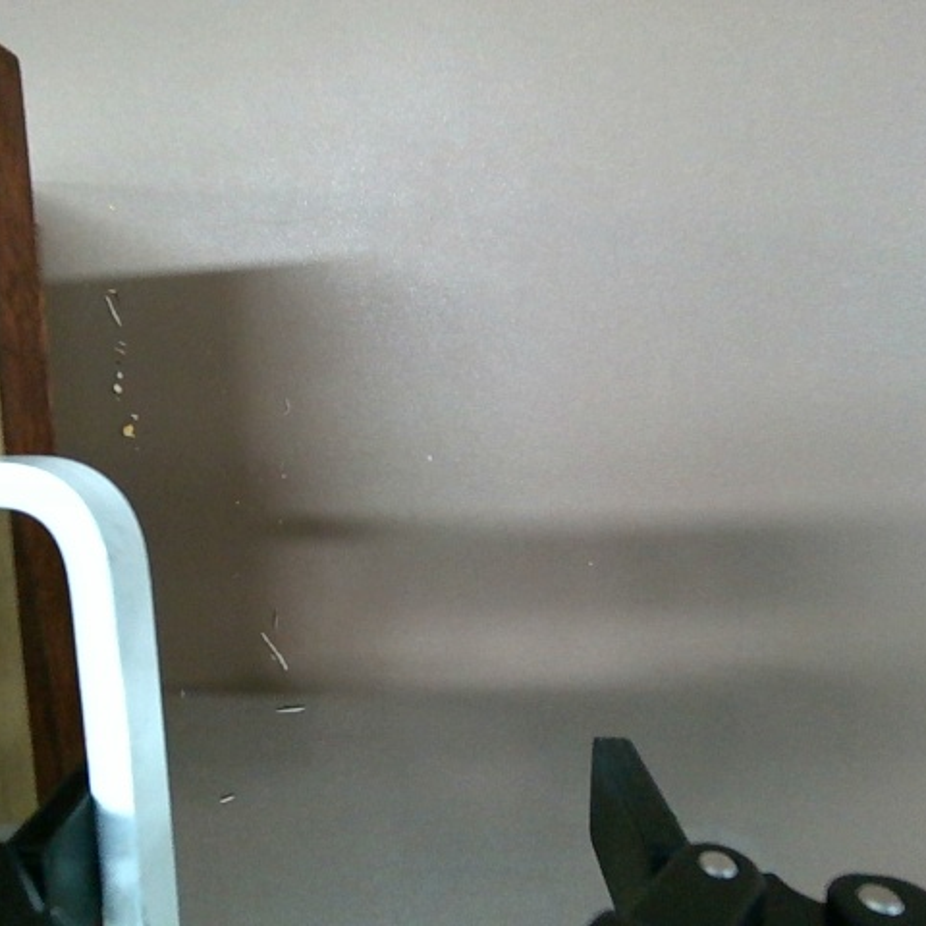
How should I move — left/right, up/down — so the gripper aims at the smooth white handle? Use a full sentence.
=> To point right at the smooth white handle, I need to shift 4.5 centimetres to the left and 6.2 centimetres up.
